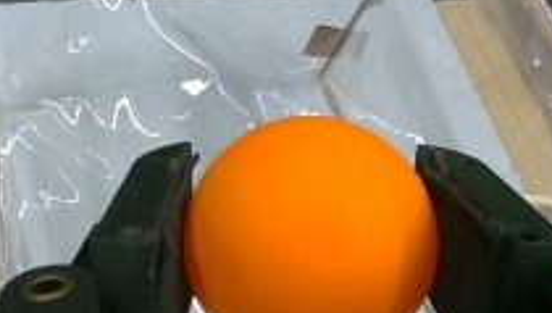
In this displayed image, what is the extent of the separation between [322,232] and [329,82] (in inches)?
12.83

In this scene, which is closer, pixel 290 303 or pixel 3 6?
pixel 290 303

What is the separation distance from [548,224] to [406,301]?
0.023 meters

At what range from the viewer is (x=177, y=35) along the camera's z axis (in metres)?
0.363

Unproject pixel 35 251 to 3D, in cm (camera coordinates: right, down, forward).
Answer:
(-12.7, 5.0, 29.5)

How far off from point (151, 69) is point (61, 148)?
0.241ft

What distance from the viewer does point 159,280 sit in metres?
0.075

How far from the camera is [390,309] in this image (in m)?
0.085

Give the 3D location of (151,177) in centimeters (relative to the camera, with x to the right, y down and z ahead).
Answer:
(-2.0, 0.3, 9.2)

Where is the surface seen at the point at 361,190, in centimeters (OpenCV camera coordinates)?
(1.3, 0.5, 8.6)

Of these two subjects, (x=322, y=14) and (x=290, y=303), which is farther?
(x=322, y=14)

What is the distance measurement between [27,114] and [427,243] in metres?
0.294

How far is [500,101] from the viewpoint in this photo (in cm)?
44.1

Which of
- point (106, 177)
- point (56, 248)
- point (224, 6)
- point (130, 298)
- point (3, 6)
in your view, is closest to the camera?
point (130, 298)

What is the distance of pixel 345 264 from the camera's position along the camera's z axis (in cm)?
8.2

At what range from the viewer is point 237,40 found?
0.393 metres

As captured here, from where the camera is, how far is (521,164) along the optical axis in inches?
16.63

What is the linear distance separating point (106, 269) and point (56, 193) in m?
0.260

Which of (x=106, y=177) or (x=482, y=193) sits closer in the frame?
(x=482, y=193)

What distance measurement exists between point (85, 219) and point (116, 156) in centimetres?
4.2

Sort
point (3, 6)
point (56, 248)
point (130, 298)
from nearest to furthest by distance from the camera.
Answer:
point (130, 298) < point (56, 248) < point (3, 6)

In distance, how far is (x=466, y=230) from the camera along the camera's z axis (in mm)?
83

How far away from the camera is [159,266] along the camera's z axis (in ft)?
0.246
